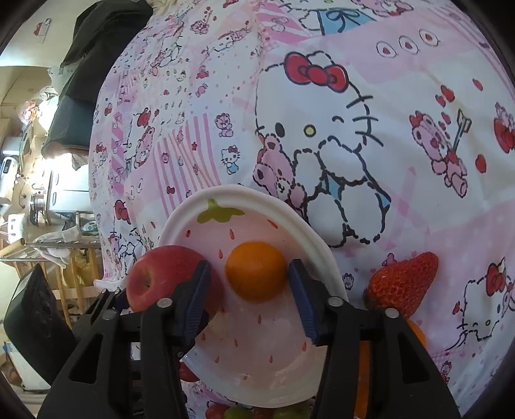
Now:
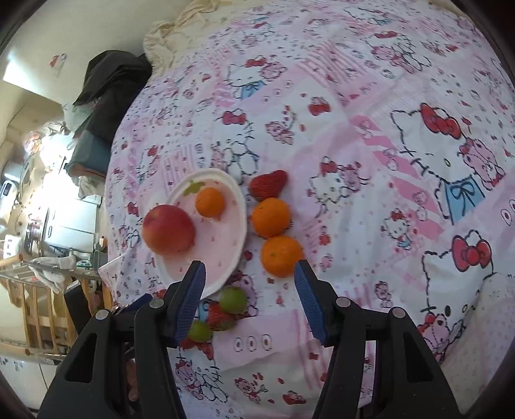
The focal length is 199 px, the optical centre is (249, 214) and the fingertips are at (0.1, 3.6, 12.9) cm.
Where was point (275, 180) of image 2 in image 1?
[416, 278]
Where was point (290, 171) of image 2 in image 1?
[448, 263]
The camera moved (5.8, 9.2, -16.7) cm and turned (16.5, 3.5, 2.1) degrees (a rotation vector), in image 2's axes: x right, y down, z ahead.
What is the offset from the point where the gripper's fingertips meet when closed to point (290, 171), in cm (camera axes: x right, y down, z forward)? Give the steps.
Match in image 1: (448, 263)
Lens distortion: too large to triangulate
Depth by eye ≈ 23.0 cm
Right of the camera ≈ 4.9 cm
Down from the camera ≈ -5.1 cm
Offset = (right, down, depth) − fingertips = (4.9, -5.1, 23.0) − (0.1, 3.6, 12.9) = (4.8, -8.7, 10.1) cm
Between the fingers? no
